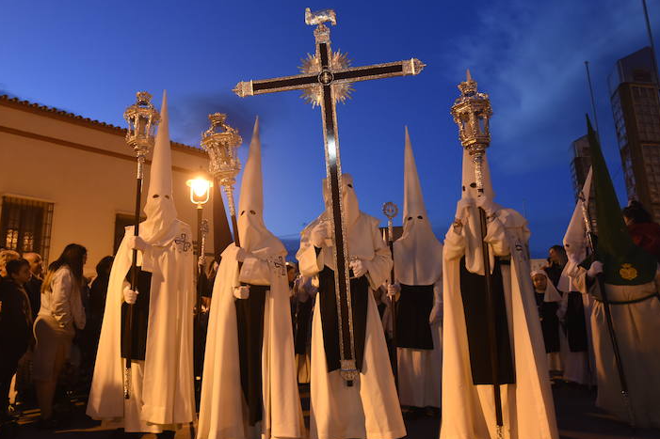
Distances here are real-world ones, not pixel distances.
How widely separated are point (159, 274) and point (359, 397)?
7.44 feet

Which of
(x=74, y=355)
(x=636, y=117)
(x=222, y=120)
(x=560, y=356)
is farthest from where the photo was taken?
(x=636, y=117)

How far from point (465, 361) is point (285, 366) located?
1.52 metres

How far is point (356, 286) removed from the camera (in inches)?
185

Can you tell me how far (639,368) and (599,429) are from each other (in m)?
0.72

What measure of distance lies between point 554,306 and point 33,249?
12096mm

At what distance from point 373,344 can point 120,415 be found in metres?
2.59

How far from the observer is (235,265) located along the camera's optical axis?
4729 mm

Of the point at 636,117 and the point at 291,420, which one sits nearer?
the point at 291,420

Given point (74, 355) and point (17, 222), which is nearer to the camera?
point (74, 355)

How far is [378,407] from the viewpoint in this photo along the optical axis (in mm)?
4264

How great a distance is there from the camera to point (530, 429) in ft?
12.5

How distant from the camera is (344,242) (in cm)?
453

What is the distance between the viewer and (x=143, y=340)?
4.84 meters

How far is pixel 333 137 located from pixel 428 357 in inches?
121

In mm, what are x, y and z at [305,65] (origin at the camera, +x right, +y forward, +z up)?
(-253, 5129, 1570)

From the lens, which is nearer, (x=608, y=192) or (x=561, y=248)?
(x=608, y=192)

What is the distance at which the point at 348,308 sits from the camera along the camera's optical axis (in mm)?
4408

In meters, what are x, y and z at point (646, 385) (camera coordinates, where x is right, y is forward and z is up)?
(3.07, 5.21, -1.62)

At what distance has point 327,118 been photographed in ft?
15.9

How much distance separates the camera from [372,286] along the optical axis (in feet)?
15.7

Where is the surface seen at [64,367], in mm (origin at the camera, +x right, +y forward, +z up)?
(-2928, 5486, -1629)

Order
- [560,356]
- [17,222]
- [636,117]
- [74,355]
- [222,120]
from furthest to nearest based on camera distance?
[636,117] > [17,222] > [560,356] > [74,355] > [222,120]
